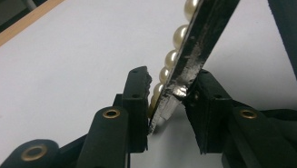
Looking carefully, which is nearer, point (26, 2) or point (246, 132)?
point (246, 132)

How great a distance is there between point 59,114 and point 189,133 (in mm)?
123

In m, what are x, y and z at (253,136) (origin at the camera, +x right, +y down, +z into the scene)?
(0.035, 0.018, 0.064)

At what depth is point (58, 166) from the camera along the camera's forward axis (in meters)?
0.062

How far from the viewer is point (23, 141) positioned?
0.175 m

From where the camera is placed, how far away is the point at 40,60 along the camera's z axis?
0.258 meters

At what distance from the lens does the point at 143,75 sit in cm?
10.9

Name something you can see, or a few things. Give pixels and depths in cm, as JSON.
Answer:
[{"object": "black strip", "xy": [208, 26], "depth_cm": 6.3}]

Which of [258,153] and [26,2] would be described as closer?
[258,153]

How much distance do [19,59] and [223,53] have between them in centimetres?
25.7

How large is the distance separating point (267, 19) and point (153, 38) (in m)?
0.129

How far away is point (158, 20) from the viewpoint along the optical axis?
0.262 meters

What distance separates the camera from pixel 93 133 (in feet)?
0.221

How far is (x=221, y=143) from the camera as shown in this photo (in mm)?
86

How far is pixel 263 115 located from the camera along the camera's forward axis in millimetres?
75

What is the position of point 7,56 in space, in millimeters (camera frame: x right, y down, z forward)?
(-195, -37, 280)

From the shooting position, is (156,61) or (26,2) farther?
(26,2)
